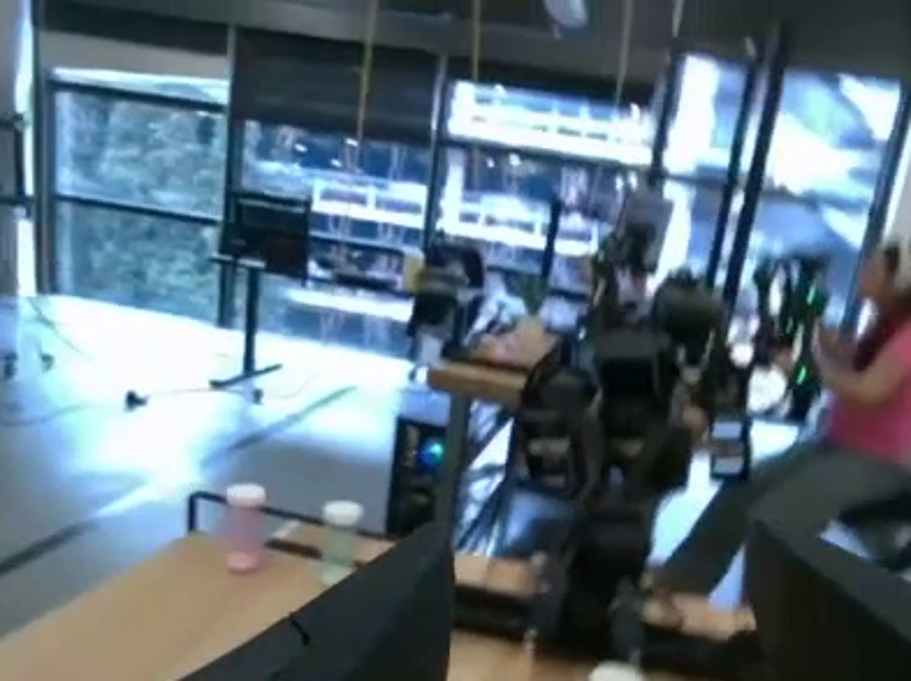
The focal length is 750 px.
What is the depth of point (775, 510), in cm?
212.6
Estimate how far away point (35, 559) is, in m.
2.329
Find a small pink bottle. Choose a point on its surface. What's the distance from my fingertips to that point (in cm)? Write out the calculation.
Where the fingertips would meet: pixel (600, 555), depth ≈ 11.0 cm
Small pink bottle: pixel (249, 494), depth ≈ 54.4 cm
Ahead = object depth - fingertip depth = 54.4 - 11.0 = 43.4 cm
Right of the fingertips ≈ -21.5 cm
Down from the fingertips ≈ 3.2 cm
Straight-line distance = sqrt(ahead^2 + right^2 + down^2) = sqrt(43.4^2 + (-21.5)^2 + 3.2^2) = 48.5 cm
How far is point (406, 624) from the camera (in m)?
0.079
